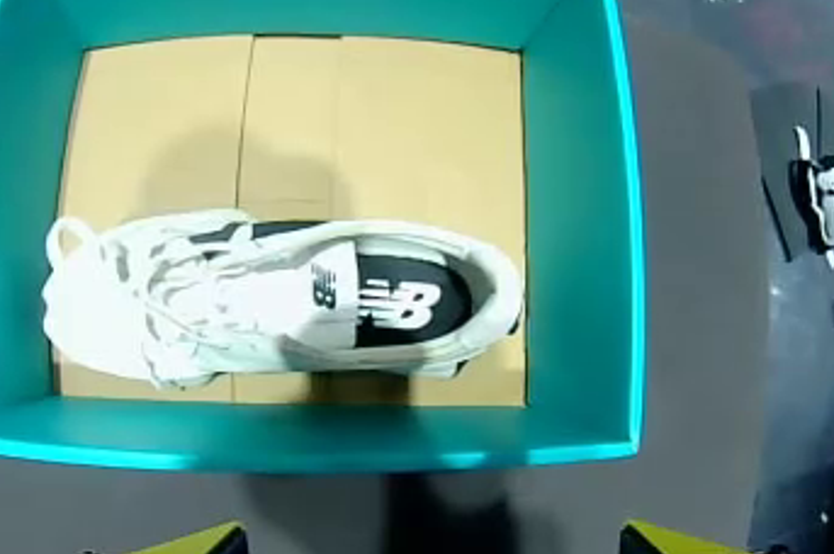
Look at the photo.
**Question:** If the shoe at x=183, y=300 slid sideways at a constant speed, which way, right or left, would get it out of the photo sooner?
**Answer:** left

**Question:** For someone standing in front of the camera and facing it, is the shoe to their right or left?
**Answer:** right

